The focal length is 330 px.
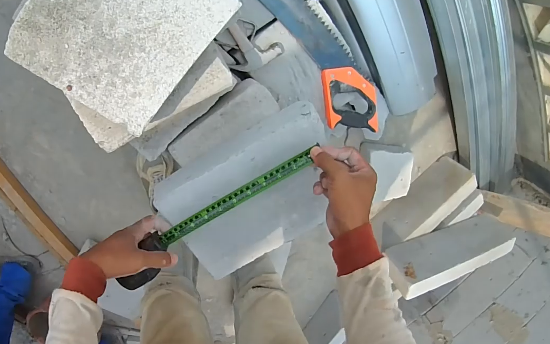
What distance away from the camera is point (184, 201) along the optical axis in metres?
0.49

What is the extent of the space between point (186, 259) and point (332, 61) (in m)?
0.55

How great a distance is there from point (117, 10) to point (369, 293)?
0.45m

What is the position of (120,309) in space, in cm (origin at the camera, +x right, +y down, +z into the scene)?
(-56.3, 49.4, 101.6)

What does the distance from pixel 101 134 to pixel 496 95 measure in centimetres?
123.6

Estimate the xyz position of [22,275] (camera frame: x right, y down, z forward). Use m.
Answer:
(-0.948, 0.355, 0.904)

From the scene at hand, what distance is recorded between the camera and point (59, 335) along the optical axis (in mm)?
271

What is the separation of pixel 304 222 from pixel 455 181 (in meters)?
0.92

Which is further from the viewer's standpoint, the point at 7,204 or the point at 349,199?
the point at 7,204

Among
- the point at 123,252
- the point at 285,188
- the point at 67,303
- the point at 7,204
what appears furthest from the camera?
the point at 7,204

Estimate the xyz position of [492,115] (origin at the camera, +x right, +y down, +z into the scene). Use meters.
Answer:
(0.845, -0.258, 1.040)

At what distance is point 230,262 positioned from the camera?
56.5cm

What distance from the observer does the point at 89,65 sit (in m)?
0.31

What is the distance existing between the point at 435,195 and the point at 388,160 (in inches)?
11.16

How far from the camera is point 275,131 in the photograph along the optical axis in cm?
49.6

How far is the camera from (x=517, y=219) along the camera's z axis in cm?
124.9

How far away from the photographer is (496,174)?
4.377 feet

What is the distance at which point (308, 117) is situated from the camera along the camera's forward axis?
50.1cm

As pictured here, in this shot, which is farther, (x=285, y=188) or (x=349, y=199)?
(x=285, y=188)

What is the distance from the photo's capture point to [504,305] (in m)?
1.14

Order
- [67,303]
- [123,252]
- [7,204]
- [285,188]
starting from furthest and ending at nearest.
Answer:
[7,204] → [285,188] → [123,252] → [67,303]

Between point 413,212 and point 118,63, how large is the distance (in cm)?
119.7
